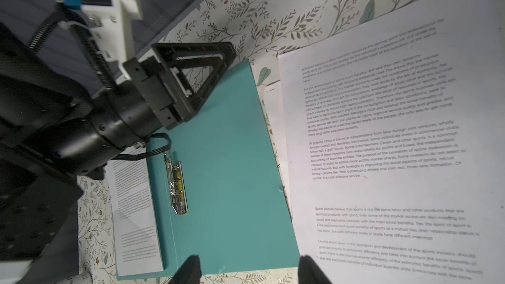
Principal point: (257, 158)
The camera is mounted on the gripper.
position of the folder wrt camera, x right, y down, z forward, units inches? (-1.2, 0.7, 12.7)
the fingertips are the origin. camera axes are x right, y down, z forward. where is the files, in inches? (6.5, -1.5, 4.5)
